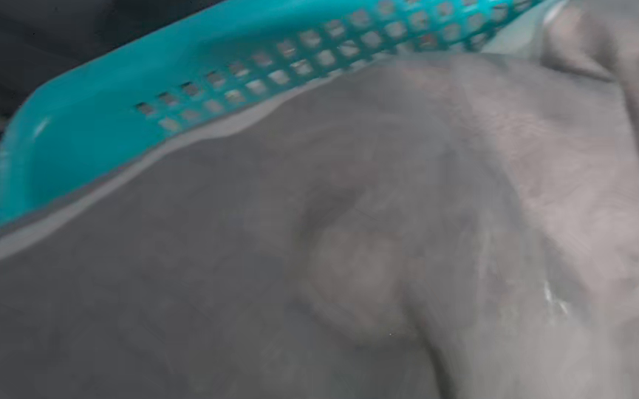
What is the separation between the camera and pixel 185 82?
0.206m

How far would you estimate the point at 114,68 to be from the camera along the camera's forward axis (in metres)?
0.200

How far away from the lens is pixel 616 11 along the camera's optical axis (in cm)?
15.0

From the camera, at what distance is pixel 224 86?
0.211 metres

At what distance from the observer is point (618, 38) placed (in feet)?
0.487

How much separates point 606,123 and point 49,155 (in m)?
0.207

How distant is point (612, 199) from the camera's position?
142 millimetres

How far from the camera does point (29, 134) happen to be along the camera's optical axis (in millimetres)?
213

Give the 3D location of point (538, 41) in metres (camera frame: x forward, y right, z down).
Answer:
(0.158, 0.076, -0.052)

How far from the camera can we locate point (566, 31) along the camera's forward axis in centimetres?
15.3

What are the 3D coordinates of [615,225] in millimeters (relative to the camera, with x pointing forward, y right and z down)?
(142, 93, 8)

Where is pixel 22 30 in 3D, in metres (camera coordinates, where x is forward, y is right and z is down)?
(0.312, -0.161, -0.091)

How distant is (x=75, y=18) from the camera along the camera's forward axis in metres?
0.312
